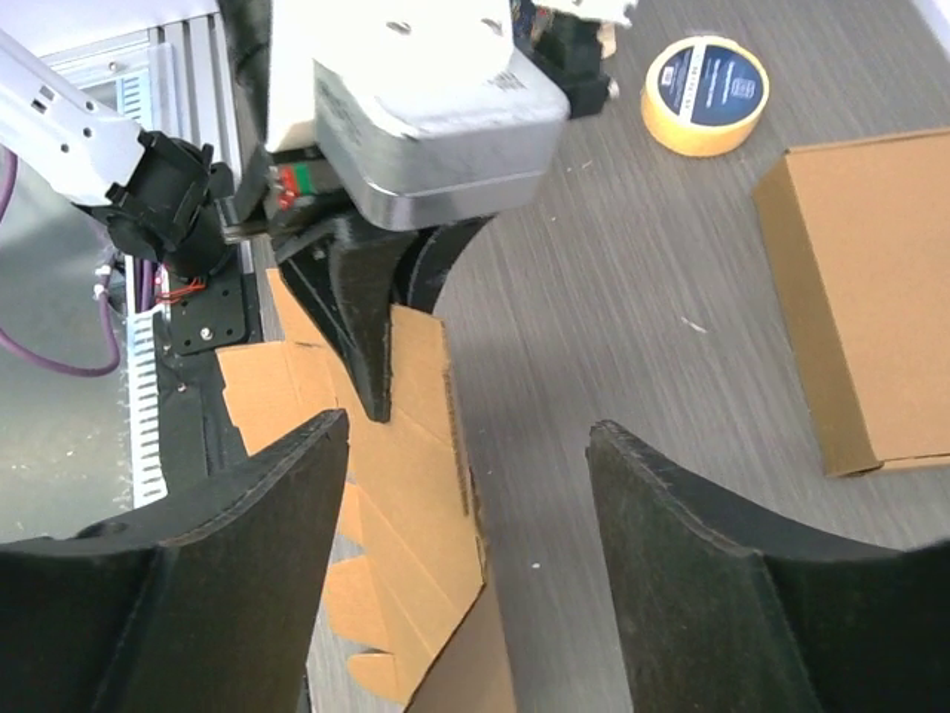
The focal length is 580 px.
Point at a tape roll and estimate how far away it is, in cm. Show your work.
Location: (704, 97)
Opposite edges: (675, 151), (731, 40)
Apparent size = √((731 - 675)² + (151 - 40)²) = 124 px
Actual size ≈ 11.6 cm
Depth = focal length · actual size / apparent size = 580 · 11.6 / 124 = 54.3 cm
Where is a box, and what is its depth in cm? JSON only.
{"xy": [852, 214], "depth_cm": 44.6}
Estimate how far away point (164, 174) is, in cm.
43.4
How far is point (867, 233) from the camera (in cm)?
44.1
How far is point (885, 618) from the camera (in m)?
0.047
